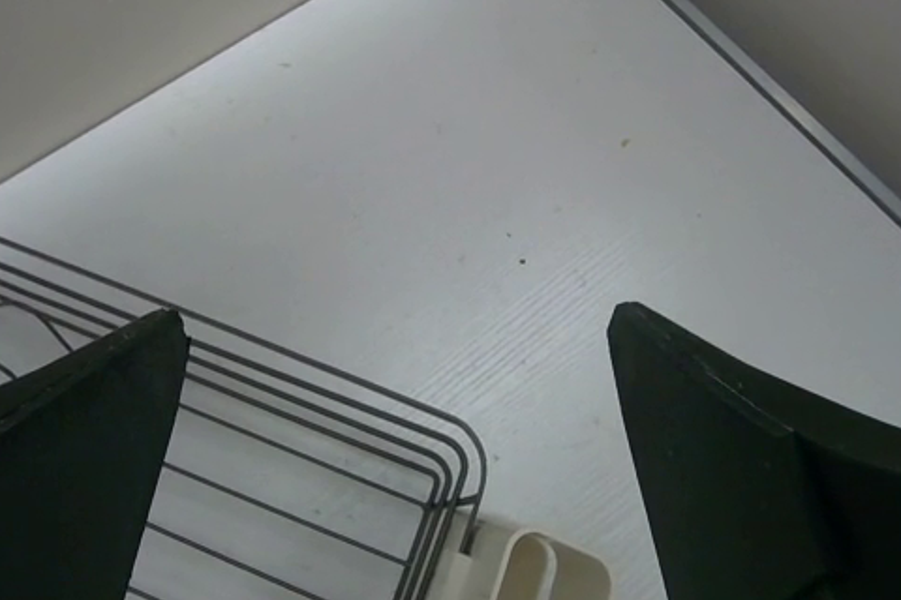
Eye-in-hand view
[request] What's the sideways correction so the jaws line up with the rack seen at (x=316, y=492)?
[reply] left: 5.2 cm
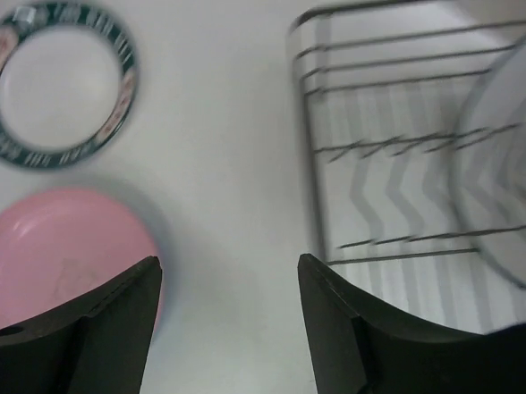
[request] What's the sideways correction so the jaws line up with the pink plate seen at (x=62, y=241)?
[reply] left: 17.8 cm
